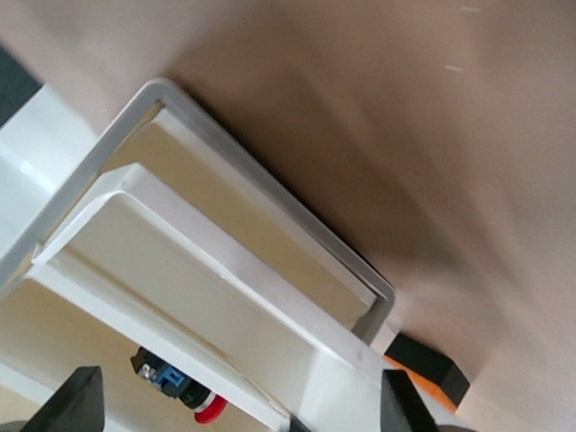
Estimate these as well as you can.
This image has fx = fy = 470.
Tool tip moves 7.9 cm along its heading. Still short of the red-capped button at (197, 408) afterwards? yes
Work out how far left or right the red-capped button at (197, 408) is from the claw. Maybe 1.9 in to the left.
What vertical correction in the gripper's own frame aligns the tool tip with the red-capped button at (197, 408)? It's 4.2 in down in the gripper's frame.
